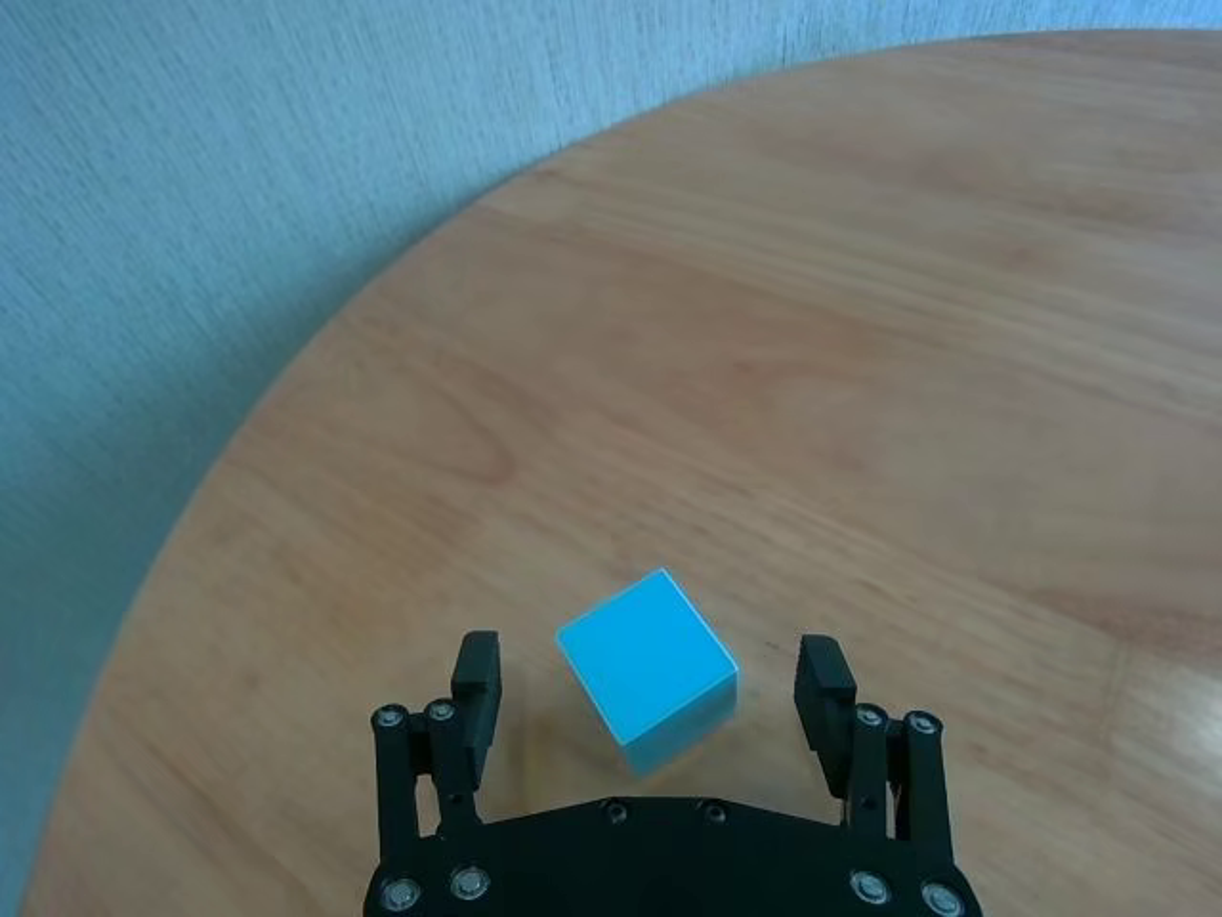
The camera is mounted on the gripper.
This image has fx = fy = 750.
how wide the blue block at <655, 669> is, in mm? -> Approx. 30 millimetres.
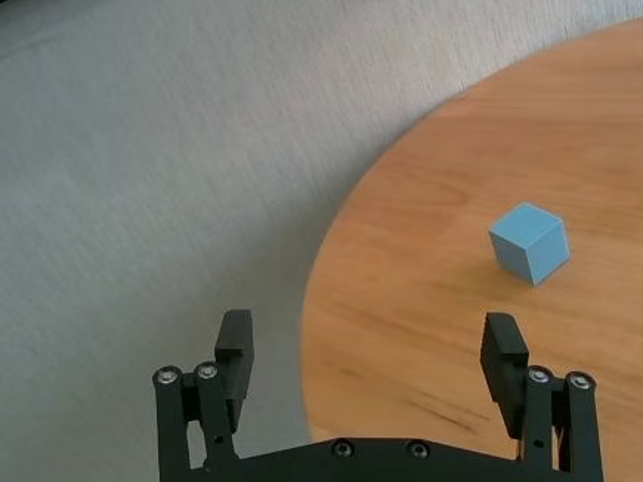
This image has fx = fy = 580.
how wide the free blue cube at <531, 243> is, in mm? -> Approx. 44 millimetres.
